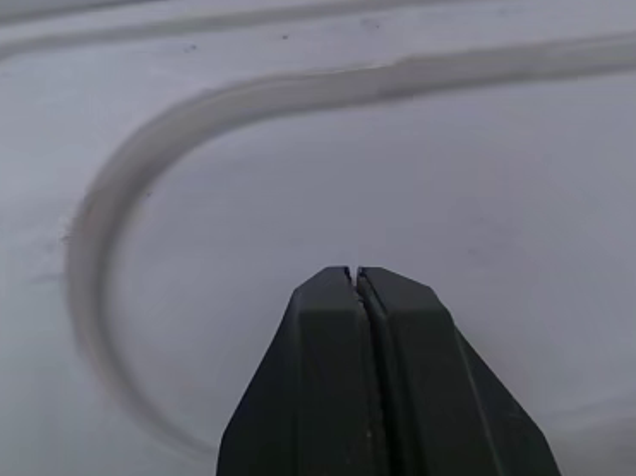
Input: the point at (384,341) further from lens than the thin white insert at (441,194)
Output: No
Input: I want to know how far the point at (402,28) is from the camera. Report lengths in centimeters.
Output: About 11.6 centimeters
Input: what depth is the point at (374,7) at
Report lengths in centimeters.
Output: About 11.6 centimeters
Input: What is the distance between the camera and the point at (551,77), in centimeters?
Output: About 12.2 centimeters
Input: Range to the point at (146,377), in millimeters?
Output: About 97 millimeters
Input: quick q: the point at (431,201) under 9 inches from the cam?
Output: Yes
